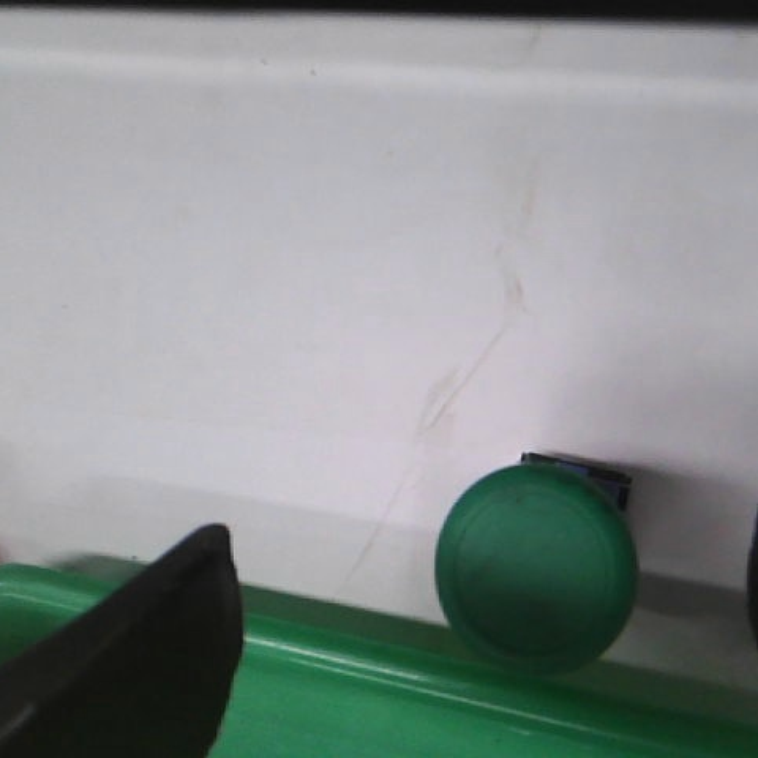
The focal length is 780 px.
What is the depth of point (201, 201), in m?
0.258
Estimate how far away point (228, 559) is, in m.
0.108
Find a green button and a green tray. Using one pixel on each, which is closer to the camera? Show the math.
Green button: pixel (534, 556), depth ≈ 14.9 cm
Green tray: pixel (335, 679), depth ≈ 20.1 cm
Depths: 14.9 < 20.1
Closer to the camera: green button
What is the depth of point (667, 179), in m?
0.230
